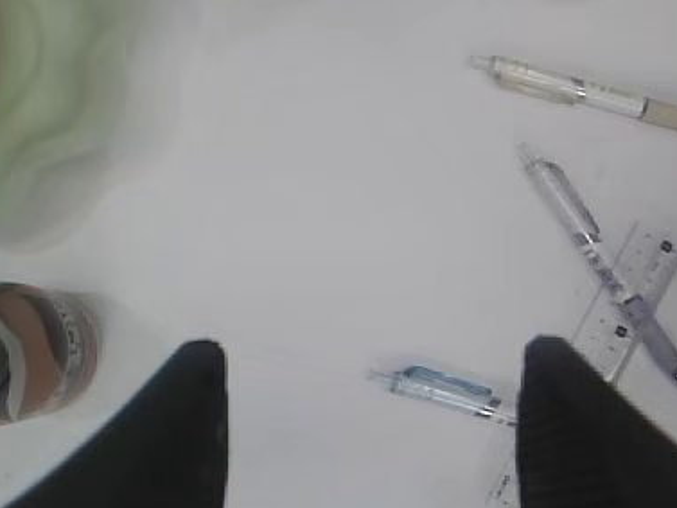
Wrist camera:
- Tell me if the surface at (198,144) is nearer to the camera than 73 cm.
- Yes.
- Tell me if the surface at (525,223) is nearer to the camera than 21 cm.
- No.
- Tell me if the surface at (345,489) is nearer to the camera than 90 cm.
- Yes.
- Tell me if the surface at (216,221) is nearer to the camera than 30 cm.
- No.
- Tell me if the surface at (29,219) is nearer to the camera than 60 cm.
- Yes.
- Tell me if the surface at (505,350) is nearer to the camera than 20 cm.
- No.
